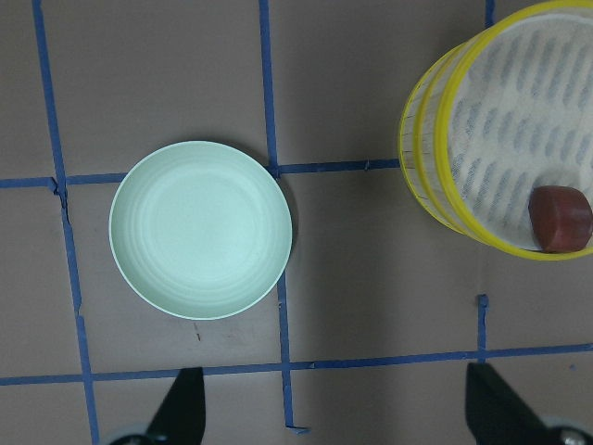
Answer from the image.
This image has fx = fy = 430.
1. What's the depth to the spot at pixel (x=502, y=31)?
roughly 0.354 metres
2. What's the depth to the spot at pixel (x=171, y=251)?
roughly 0.497 metres
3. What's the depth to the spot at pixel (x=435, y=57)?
roughly 0.477 metres
